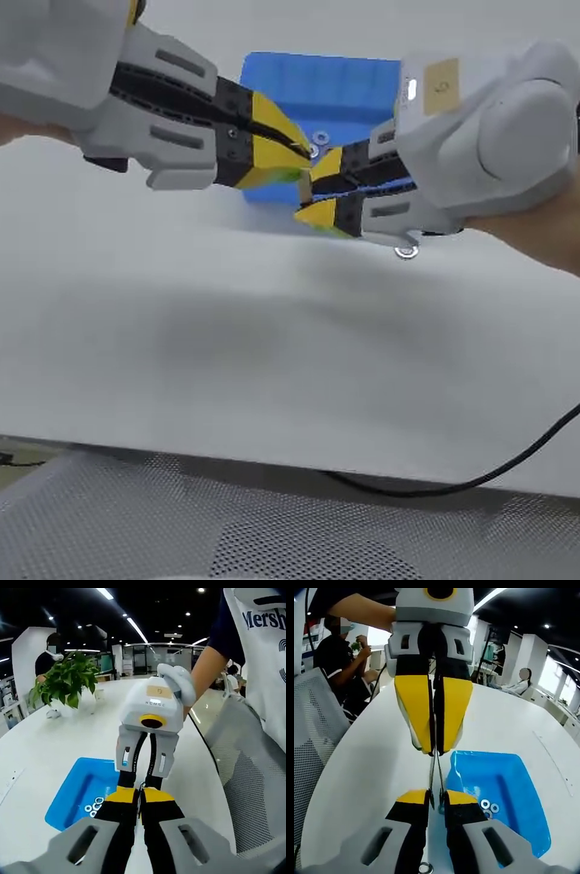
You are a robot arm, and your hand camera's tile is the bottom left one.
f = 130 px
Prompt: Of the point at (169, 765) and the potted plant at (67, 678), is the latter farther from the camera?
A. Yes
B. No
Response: A.

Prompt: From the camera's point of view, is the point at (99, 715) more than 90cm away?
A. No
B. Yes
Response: A.

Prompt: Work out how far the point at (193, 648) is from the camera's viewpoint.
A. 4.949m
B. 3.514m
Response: A.

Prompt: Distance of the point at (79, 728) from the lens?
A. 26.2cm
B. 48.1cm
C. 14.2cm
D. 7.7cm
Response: B.

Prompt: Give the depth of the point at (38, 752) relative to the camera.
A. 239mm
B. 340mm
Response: B.

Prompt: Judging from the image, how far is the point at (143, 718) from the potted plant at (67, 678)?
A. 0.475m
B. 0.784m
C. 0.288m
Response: A.

